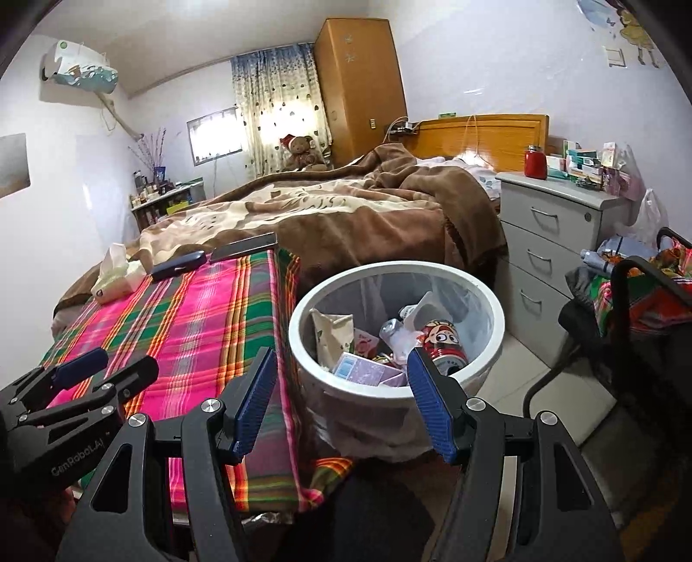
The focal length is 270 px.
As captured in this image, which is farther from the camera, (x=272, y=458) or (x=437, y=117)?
(x=437, y=117)

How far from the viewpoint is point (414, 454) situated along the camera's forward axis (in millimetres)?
213

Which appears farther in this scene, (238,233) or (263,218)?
(263,218)

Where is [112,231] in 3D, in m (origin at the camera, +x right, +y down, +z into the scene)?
(-1.907, -0.479, 1.620)

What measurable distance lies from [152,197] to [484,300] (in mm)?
2843

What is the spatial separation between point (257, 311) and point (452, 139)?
5.109 ft

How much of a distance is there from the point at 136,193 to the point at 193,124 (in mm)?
927

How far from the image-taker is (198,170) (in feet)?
7.718

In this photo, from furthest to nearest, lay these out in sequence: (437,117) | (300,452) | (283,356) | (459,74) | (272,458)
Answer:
(437,117)
(459,74)
(283,356)
(300,452)
(272,458)

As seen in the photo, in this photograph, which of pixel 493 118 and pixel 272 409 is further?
pixel 493 118

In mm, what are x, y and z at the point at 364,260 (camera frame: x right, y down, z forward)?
(74, -78, 756)

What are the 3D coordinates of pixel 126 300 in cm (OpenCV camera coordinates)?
(-47.0, 2.8, 45.6)

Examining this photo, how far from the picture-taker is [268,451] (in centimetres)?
16.9

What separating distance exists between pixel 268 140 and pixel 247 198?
1235 millimetres

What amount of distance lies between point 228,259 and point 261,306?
0.793 feet

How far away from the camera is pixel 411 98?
1.694 meters

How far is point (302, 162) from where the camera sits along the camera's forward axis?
8.011ft

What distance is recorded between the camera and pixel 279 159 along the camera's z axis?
2484 millimetres

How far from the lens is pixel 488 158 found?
1.070m

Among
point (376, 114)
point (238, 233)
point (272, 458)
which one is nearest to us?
point (272, 458)

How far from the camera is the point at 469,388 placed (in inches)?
7.35

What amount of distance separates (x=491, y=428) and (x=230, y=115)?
3.036 m

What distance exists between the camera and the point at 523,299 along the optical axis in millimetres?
753
